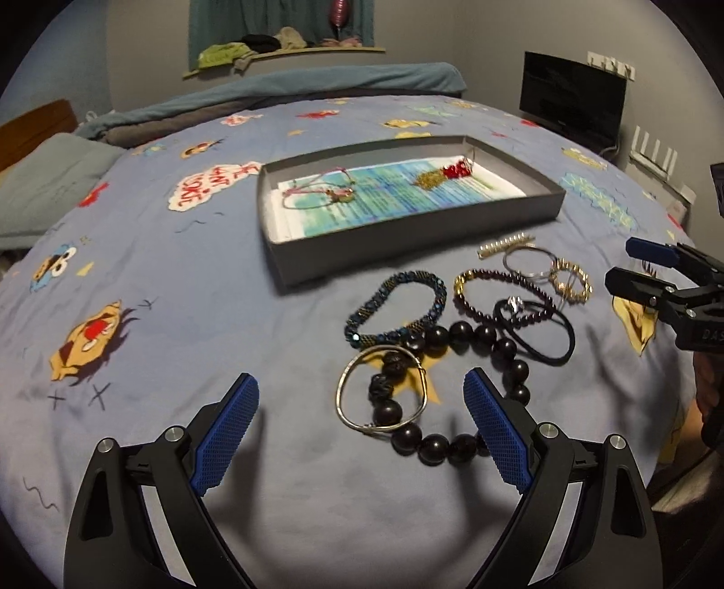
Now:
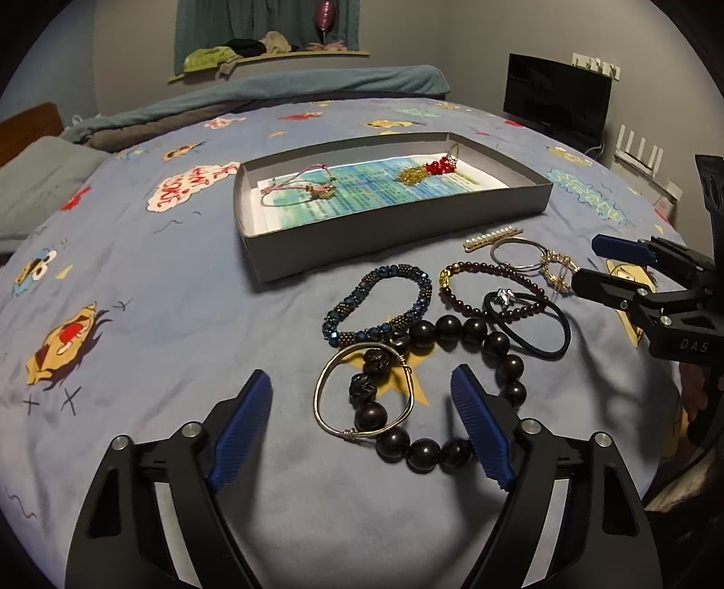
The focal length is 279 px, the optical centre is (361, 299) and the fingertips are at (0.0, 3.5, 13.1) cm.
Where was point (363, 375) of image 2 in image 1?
[382, 375]
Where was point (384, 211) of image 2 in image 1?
[403, 218]
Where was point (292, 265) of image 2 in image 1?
[315, 269]
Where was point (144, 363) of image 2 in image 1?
[173, 361]
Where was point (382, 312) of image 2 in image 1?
[400, 316]
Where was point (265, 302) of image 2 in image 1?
[290, 305]
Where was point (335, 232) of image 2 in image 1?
[355, 238]
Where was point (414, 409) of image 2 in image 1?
[427, 407]
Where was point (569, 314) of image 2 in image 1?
[575, 321]
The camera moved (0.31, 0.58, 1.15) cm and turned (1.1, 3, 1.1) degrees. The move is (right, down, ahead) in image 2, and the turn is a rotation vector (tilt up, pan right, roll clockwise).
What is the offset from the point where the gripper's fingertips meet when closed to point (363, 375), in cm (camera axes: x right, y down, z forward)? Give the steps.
Same point in image 1: (382, 375)
Lens distortion: small
Without the rotation = (382, 375) rotated by (-1.1, -3, -1.1) degrees = (369, 380)
Disparity in x = 369 - 363 = 6 px, too small to triangulate
Estimated depth ~ 12.6 cm
Right of the camera = (x - centre x) * depth / focal length = (363 - 361) * 12.6 / 279 = 0.1 cm
Down from the camera = (y - centre y) * depth / focal length = (375 - 299) * 12.6 / 279 = 3.4 cm
From the fingertips = (right, down, depth) - fingertips = (0.1, 3.4, 12.6) - (0.0, 3.5, 13.1) = (0.1, -0.1, -0.5) cm
Would the fingertips close on that exact spot? yes
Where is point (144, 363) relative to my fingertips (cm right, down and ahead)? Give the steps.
Same point in image 1: (173, 361)
Lens distortion: too large to triangulate
Estimated depth ~ 12.0 cm
Right of the camera ~ -12.4 cm
Down from the camera ~ 3.7 cm
From the fingertips = (right, down, depth) - fingertips = (-12.4, 3.7, 12.0) - (0.0, 3.5, 13.1) = (-12.4, 0.2, -1.1) cm
Would the fingertips close on that exact spot? no
